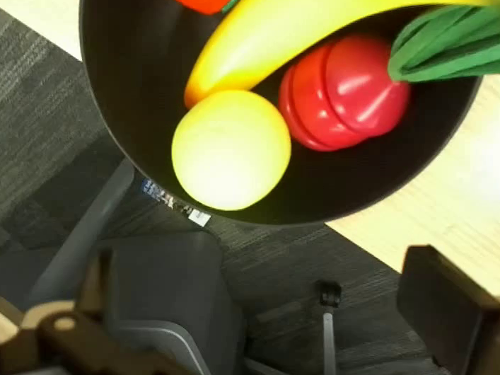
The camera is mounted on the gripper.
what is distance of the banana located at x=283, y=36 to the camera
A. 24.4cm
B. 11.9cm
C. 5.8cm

A.

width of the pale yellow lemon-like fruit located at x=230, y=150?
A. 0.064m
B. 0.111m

A.

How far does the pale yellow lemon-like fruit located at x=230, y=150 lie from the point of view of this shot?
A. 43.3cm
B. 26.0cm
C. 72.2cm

B.

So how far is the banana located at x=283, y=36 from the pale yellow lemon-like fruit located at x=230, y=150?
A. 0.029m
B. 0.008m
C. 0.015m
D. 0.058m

D.

